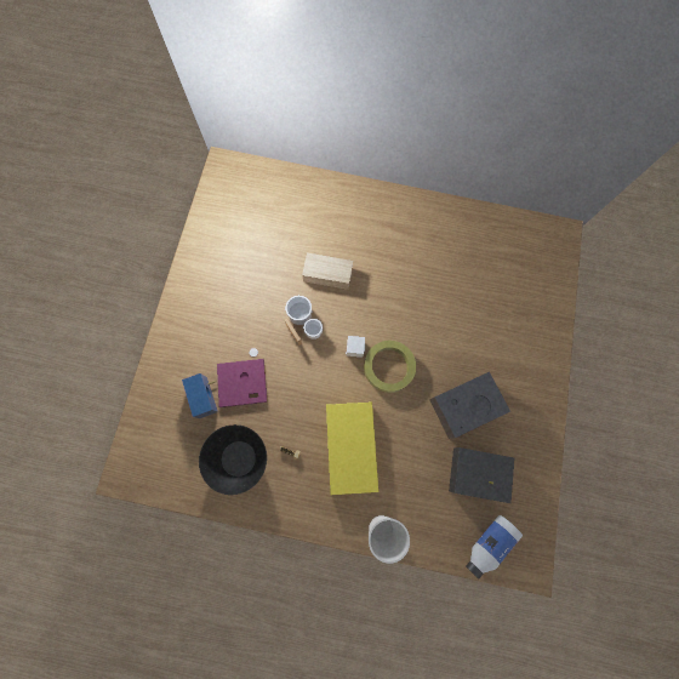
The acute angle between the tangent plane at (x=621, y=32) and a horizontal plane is 90 degrees.
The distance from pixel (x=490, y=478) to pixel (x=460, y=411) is 13.4 cm.
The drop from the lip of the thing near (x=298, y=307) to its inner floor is 3.5 cm.
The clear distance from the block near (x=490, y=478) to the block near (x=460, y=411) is 2.0 cm.
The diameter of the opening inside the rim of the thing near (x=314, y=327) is 3.3 cm.
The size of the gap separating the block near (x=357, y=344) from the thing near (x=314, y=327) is 5.5 cm.
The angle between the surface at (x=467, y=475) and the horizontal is 0 degrees.
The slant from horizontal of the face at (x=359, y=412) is 0 degrees.
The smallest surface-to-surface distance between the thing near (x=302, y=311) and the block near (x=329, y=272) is 4.6 cm.
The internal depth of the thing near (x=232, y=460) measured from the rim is 5.2 cm.
